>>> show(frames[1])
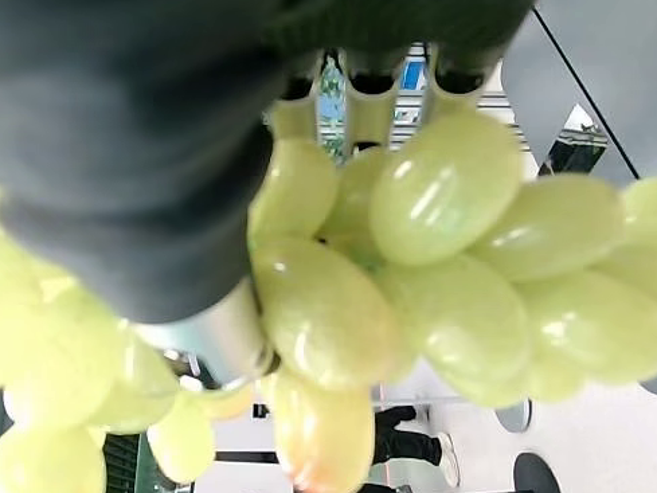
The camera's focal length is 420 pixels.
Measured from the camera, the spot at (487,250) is 9.3 cm away.
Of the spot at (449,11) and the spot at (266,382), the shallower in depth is the spot at (449,11).
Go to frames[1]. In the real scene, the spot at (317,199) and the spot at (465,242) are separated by 3.4 cm, point to point.
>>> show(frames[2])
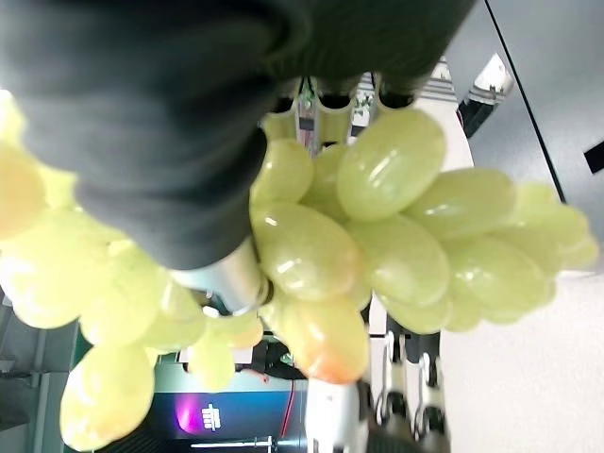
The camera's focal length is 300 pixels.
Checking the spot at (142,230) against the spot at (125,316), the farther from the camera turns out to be the spot at (125,316).
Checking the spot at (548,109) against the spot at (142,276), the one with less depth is the spot at (142,276).
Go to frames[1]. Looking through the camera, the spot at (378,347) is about 8.2 cm away.
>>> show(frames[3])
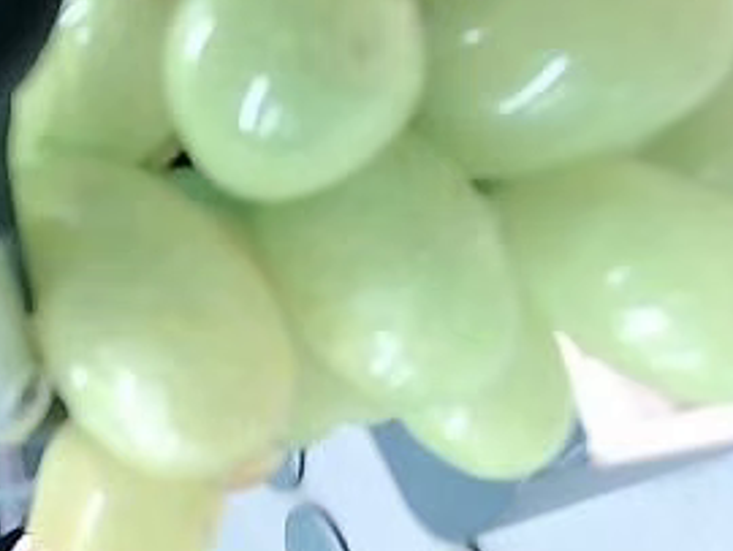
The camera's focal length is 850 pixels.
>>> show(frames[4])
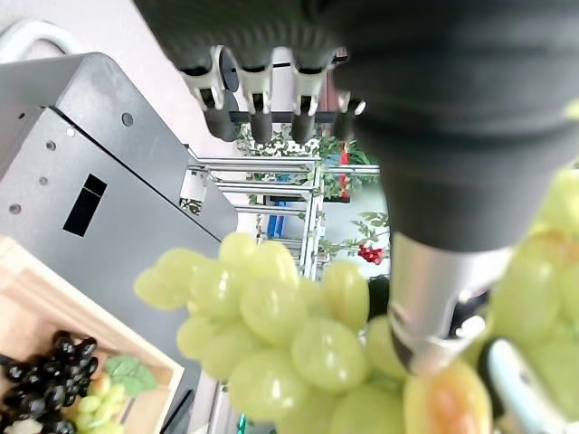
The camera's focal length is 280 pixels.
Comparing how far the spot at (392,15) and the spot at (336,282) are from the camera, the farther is the spot at (336,282).
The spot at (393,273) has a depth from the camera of 7.3 cm.
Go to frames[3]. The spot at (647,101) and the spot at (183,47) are 4.6 cm apart.
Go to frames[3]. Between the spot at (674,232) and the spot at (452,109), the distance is 2.6 cm.
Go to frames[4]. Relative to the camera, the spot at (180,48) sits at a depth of 8.0 cm.
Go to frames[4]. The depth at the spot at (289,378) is 10.0 cm.
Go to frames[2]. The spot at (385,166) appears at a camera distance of 8.2 cm.
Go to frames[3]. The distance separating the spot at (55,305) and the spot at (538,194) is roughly 5.4 cm.
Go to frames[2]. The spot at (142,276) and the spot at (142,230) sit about 4.1 cm from each other.
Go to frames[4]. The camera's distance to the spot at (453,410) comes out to 7.9 cm.
